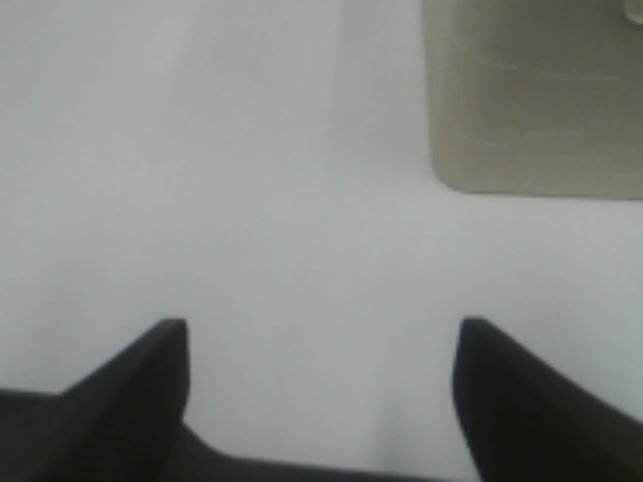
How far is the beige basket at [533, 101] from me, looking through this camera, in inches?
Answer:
Estimated at 12.5 in.
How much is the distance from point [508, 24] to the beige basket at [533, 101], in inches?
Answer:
Roughly 2.1 in in a straight line.
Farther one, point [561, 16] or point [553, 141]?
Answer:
The farther one is point [553, 141].
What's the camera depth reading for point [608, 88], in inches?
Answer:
Depth: 12.0 in.
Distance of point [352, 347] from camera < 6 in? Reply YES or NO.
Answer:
NO
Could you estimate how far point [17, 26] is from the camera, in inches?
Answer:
The depth is 18.6 in.
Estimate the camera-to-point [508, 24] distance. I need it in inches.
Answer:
It's 10.9 in away.
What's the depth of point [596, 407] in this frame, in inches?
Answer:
I'd say 3.4 in.
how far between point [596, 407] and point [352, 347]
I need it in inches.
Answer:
10.2 in
